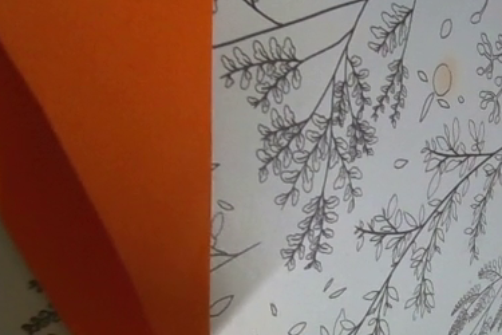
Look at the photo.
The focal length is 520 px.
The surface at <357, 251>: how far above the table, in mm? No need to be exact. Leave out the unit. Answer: 0
